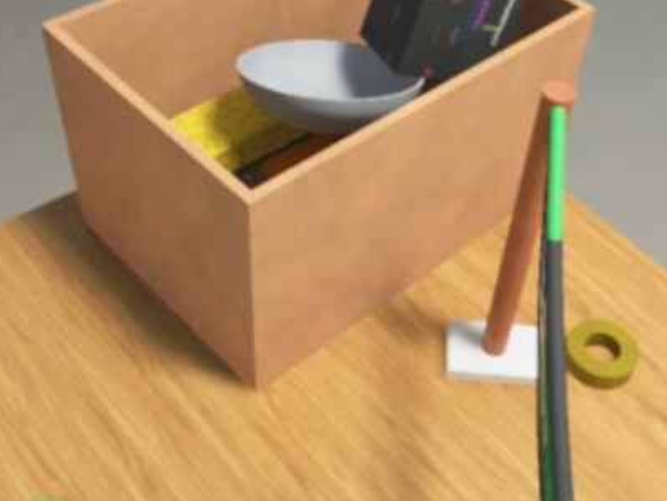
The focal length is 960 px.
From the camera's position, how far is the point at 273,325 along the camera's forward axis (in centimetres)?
75.5

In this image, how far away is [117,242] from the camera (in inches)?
34.82

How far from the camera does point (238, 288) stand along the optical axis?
72.2cm

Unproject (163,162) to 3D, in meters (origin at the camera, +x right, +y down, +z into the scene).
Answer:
(-0.124, -0.065, 0.714)

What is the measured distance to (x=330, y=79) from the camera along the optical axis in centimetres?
88.8

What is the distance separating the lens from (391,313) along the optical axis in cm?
86.3

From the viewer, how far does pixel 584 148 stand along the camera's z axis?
2420 mm

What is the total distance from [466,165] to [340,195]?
0.526ft

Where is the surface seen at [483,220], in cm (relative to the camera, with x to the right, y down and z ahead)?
(14.4, -2.9, 91.3)

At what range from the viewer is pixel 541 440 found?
57.3 centimetres

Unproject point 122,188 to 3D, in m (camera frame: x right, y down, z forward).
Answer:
(-0.174, -0.051, 0.807)

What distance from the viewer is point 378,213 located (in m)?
0.766

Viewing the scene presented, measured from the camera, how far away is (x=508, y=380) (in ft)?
2.657
